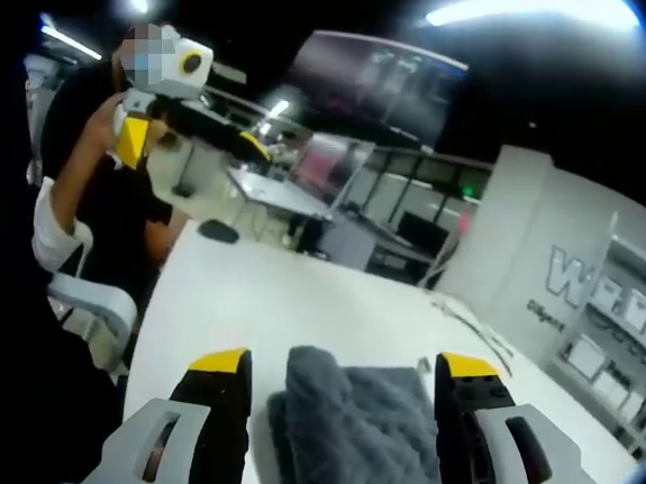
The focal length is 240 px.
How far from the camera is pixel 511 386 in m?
0.387

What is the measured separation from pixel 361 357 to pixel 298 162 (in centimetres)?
76.1

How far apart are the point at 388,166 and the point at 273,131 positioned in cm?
259.6

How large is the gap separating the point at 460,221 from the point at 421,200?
1.576 metres

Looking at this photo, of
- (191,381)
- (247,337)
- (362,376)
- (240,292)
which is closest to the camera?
(191,381)

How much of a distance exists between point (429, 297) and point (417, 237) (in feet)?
8.851

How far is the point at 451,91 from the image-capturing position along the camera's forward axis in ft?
1.731

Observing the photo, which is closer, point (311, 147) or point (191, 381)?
point (191, 381)

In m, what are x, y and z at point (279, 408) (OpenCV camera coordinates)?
(-0.046, 0.166, 0.195)

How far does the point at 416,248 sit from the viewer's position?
8.847 ft

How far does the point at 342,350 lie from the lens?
1.123 feet

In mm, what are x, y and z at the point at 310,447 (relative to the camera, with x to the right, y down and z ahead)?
(-11, 141, 119)

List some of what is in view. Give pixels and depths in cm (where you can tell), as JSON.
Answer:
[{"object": "dark mouse", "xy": [218, 231], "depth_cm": 50.9}, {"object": "white chair", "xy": [92, 299]}, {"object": "towel", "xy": [349, 416], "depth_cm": 14.8}]

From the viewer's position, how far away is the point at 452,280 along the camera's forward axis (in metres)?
2.507

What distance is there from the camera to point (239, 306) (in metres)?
0.335

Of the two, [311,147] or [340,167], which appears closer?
[340,167]

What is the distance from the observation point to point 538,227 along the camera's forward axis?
1.873 m

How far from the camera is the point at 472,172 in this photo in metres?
3.273
